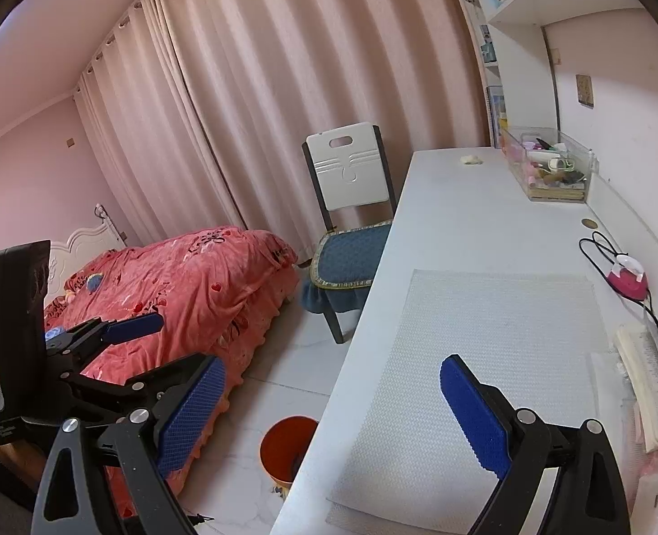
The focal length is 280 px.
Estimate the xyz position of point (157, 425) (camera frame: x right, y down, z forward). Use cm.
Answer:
(-5.5, 4.9, 6.5)

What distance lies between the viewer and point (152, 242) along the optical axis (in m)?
2.350

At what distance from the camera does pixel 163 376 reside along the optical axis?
0.121 metres

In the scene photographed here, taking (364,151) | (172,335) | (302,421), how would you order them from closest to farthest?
(302,421)
(172,335)
(364,151)

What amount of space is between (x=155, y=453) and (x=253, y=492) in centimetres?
113.3

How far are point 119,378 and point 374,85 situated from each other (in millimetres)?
1608

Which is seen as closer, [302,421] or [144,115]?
[302,421]

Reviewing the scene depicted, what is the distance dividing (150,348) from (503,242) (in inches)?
45.09

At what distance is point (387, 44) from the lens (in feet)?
3.058

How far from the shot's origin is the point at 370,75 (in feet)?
3.460

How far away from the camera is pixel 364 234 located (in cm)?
127.8

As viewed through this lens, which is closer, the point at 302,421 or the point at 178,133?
the point at 302,421

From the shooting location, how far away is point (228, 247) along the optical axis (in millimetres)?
1319

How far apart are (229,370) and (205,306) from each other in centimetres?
32.7

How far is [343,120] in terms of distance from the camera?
1.245 meters

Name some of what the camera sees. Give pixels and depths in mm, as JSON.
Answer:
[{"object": "red bed", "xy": [181, 291], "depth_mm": 1079}]

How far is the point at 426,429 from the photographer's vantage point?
0.272m

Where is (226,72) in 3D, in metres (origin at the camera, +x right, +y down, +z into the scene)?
(-0.576, -1.108, 1.217)
